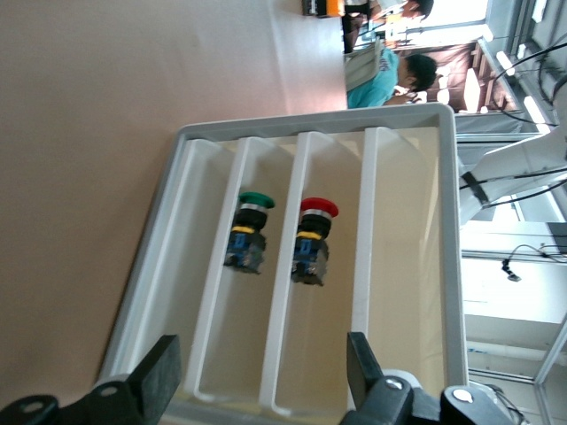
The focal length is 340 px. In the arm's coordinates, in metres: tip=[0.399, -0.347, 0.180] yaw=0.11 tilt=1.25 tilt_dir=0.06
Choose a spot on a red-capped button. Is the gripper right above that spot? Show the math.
Red-capped button: pixel (310, 243)
Where the gripper would land: (2, 303)
Error right in the image ≈ 0.144 m
Error up in the image ≈ 0.018 m
Image right, in the arm's axes = (cos(yaw), sin(yaw)) = (cos(0.11), sin(0.11)) = (0.994, 0.110)
Image up, in the arm's axes = (-sin(yaw), cos(yaw)) = (-0.110, 0.994)
Move = error right × image right + error up × image up = 0.144 × (0.994, 0.110) + 0.018 × (-0.110, 0.994) = (0.141, 0.034) m
Target = tip + move = (0.399, -0.347) + (0.141, 0.034) = (0.540, -0.313) m
Distance to move = √(0.141² + 0.034²) = 0.145 m
Lined up (within 0.02 m)? 0.145 ≥ 0.02, so no
